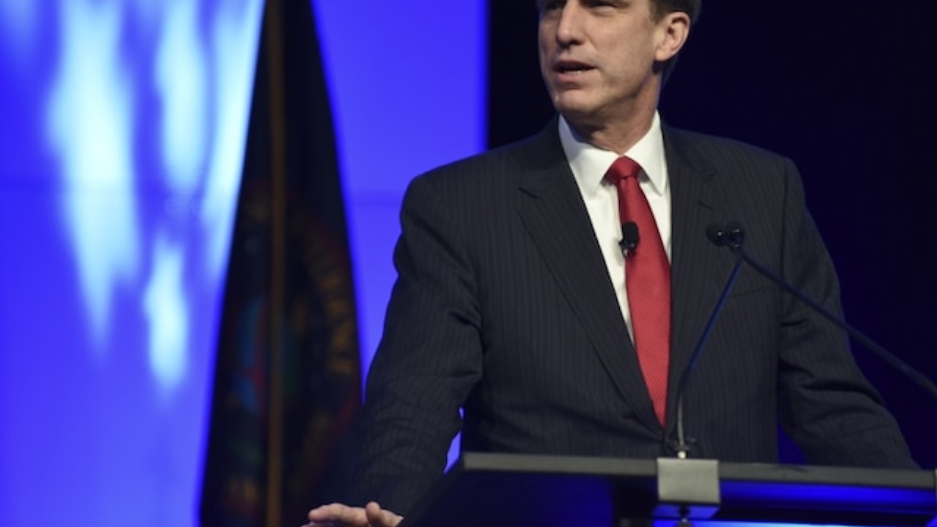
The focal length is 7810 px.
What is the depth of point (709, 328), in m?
7.368
